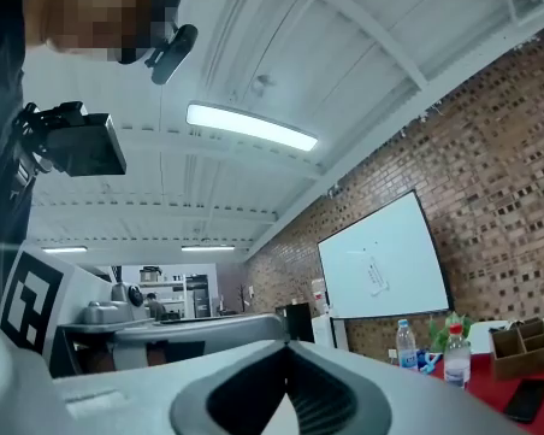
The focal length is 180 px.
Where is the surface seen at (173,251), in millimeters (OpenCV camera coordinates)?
(-2771, 869, 4750)

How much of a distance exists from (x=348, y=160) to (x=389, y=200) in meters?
0.819

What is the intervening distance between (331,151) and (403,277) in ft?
6.349

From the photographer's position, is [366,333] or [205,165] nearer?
[366,333]

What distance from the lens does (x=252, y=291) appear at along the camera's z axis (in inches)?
190.31

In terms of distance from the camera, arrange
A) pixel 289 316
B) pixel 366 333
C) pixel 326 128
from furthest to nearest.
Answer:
pixel 289 316 → pixel 326 128 → pixel 366 333

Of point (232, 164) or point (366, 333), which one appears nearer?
point (366, 333)

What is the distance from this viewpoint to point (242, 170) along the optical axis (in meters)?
2.685

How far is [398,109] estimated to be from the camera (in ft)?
5.173

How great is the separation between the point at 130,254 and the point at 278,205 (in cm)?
436.2

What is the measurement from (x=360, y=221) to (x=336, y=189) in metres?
0.869

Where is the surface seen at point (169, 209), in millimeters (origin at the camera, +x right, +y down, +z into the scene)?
(-1855, -196, 3111)

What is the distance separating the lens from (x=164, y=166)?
2312 millimetres

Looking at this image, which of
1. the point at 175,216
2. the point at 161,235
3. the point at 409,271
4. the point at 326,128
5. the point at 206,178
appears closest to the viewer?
the point at 409,271

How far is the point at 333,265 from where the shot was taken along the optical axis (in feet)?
5.976

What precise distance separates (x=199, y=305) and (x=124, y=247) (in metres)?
2.742

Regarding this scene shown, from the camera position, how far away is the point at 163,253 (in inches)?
182.40

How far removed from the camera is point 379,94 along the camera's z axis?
167.1 cm

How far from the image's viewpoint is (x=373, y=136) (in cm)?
186.9

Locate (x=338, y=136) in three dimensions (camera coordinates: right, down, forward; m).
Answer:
(0.847, -1.078, 2.243)

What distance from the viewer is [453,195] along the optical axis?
1079 millimetres

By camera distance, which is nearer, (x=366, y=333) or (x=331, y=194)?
(x=366, y=333)

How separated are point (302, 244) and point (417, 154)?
79.76 inches
